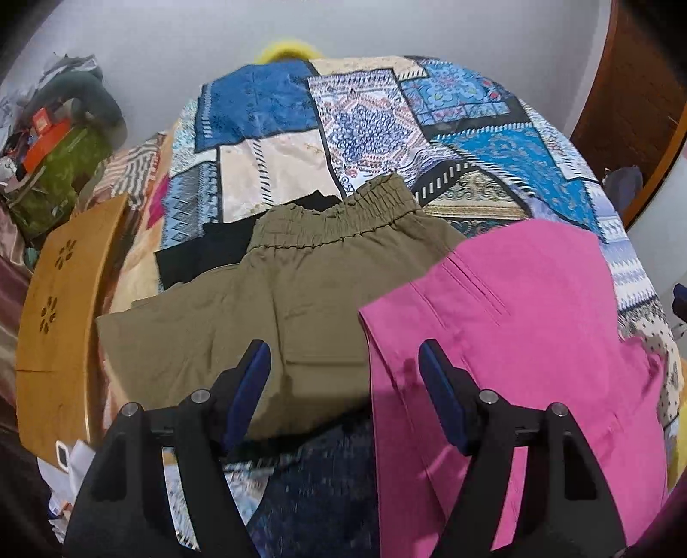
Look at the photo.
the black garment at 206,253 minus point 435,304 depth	94 millimeters
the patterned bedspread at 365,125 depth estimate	380 millimeters
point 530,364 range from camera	117 millimeters
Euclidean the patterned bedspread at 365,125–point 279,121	139 millimeters
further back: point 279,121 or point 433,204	Point 279,121
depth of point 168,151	348 millimeters
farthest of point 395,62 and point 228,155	Point 395,62
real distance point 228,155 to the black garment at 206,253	170 millimeters
